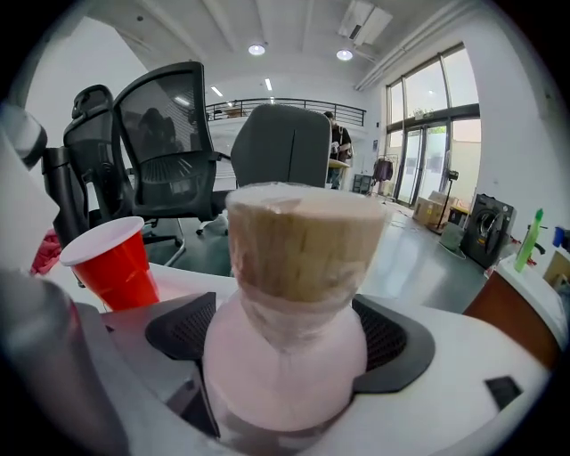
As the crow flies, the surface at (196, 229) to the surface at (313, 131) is 54 inches.
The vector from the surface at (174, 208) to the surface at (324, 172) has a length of 25 inches.
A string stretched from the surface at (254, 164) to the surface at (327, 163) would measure 12 inches.
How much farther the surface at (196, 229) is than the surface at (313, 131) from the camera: 33 inches.
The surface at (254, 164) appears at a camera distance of 18 inches.
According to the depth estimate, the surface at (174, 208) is 18 inches from the camera.
